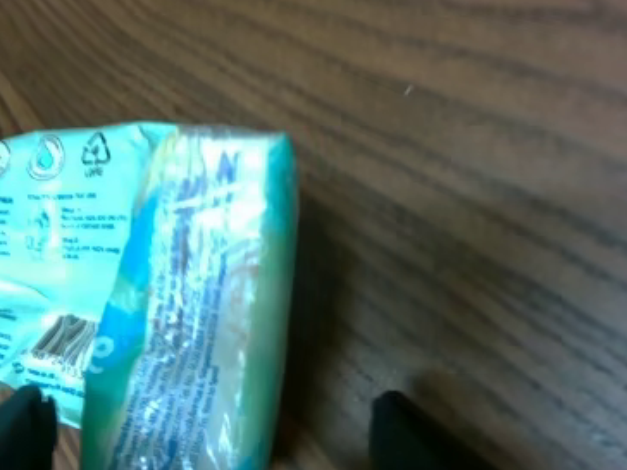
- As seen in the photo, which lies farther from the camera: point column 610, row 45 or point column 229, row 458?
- point column 610, row 45
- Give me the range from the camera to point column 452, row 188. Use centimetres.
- approximately 13.7 cm
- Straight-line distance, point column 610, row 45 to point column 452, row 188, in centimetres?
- approximately 4.7 cm
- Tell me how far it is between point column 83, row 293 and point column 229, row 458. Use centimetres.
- approximately 6.1 cm
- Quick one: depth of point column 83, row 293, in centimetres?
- approximately 13.0 cm
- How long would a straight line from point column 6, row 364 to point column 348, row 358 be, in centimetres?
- approximately 8.4 cm
